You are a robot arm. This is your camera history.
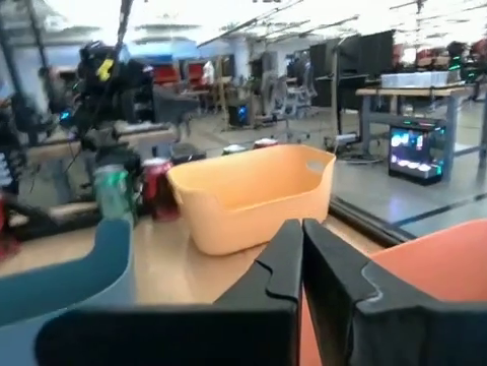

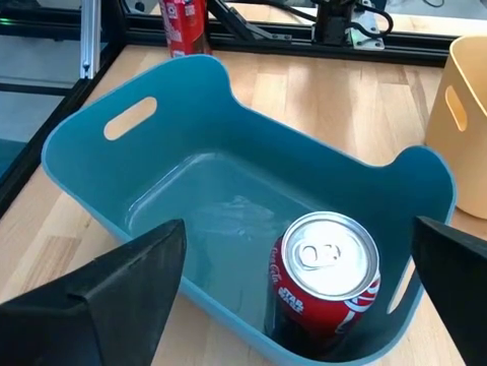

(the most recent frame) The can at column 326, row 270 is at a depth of 0.17 meters.
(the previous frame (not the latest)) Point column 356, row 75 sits 3.85 meters from the camera.
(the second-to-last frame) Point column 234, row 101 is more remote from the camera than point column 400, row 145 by 1.99 meters.
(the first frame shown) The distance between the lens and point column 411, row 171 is 3.24 meters.
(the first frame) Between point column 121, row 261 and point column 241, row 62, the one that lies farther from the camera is point column 241, row 62.
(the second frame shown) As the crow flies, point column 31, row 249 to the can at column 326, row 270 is 0.29 meters.
